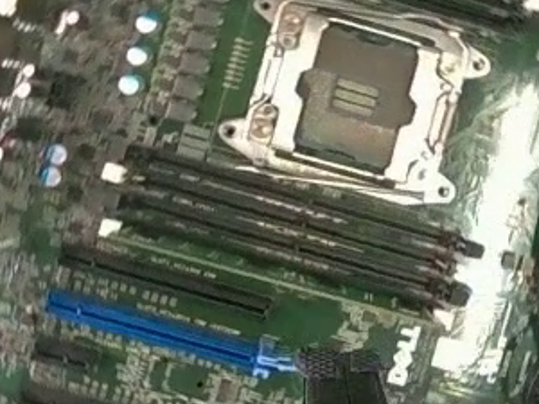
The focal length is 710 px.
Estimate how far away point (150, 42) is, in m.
0.303
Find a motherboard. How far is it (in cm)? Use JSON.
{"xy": [300, 99], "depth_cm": 29.8}
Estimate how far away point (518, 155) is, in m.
0.307
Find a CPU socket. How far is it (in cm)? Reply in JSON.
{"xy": [356, 90], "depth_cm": 30.3}
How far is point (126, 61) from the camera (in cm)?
30.2
